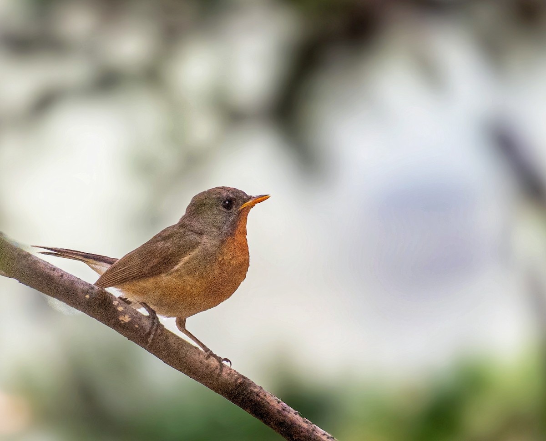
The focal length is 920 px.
Question: What is the distance between the camera and the bird at 182,260?
Answer: Approx. 18.8 inches.

Question: Estimate depth: point 130,270.
Answer: Approx. 18.6 inches.

Question: Straight-line distance, point 120,314 to the bird at 182,260?
Answer: Approx. 2.6 inches.

Question: How distant is point 130,270 from point 145,291?
Answer: Approx. 0.6 inches.

